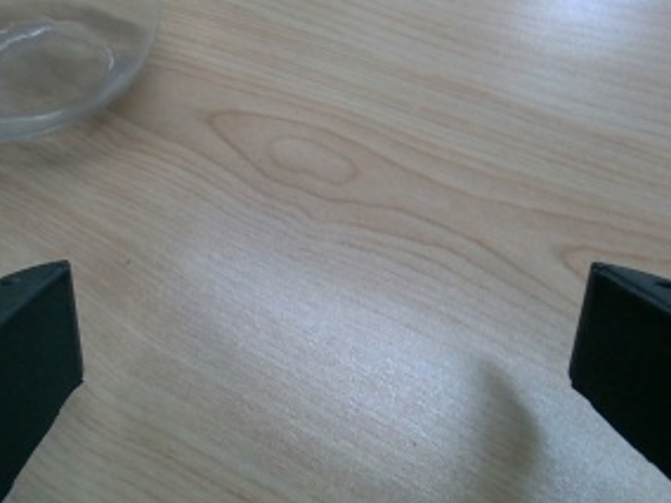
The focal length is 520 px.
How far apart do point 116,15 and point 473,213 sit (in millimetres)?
130

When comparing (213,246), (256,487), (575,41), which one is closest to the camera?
(256,487)

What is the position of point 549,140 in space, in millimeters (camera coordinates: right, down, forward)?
(59, -31, 150)

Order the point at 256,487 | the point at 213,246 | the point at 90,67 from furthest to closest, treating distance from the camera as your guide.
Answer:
the point at 90,67 > the point at 213,246 > the point at 256,487

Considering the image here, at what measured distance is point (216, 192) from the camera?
13.1 centimetres

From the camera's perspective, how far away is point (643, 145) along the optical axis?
15.2cm

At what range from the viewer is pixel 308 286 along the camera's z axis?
4.76 inches

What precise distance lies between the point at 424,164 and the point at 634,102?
0.226ft

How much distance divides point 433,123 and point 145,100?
84 mm

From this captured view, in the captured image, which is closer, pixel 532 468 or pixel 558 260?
pixel 532 468

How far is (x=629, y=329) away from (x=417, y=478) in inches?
1.89

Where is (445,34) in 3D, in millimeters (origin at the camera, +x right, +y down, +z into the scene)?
(35, -70, 169)

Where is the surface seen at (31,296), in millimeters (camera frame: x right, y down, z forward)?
(-43, 6, 68)

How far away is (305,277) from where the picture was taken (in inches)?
4.81

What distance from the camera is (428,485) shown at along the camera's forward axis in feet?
0.336

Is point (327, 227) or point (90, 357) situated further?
point (327, 227)

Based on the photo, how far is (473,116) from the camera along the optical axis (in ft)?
0.500

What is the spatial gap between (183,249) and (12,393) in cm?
6.3

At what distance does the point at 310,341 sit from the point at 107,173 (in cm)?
7.1

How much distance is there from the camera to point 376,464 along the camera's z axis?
0.339ft

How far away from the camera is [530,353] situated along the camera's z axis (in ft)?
0.389

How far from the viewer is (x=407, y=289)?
12.3 cm

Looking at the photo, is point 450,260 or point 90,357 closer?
point 90,357
